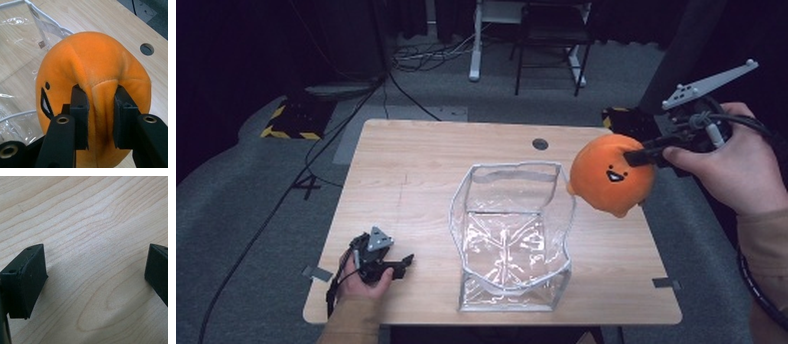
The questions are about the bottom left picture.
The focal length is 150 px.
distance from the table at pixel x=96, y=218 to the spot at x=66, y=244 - 1.3 inches.
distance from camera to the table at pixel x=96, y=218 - 4.9 inches.
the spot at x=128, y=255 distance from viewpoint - 4.4 inches.
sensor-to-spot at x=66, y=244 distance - 4.5 inches.
